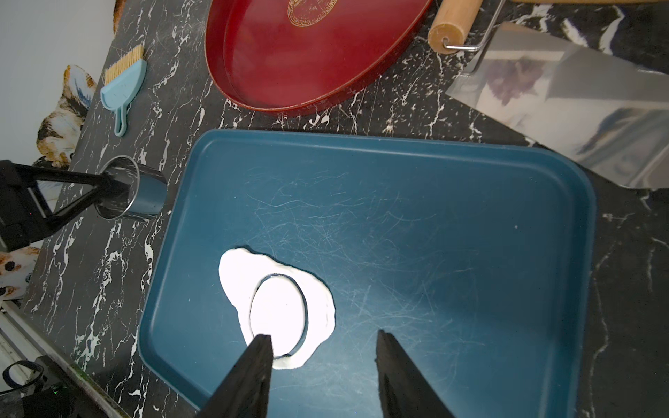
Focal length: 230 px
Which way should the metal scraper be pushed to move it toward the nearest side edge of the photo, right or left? Right.
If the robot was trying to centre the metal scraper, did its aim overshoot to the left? Yes.
